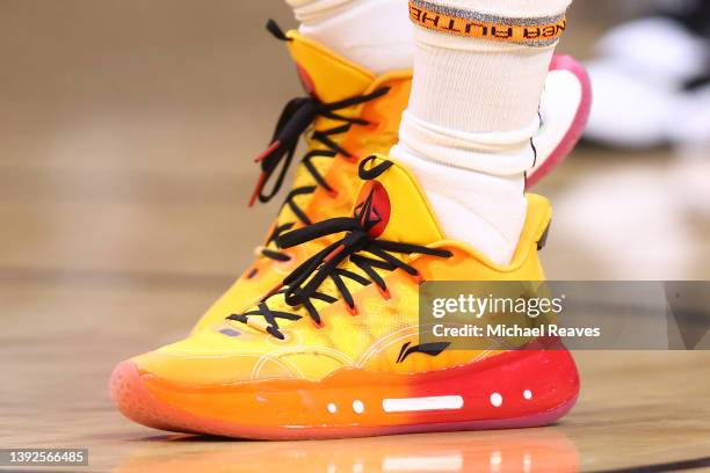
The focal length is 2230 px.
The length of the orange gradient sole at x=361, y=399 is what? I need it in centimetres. 30.0cm
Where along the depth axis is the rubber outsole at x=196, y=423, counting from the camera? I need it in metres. 1.431m
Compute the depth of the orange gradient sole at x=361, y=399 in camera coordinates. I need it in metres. 1.464m
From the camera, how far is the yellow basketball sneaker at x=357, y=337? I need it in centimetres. 147.9cm
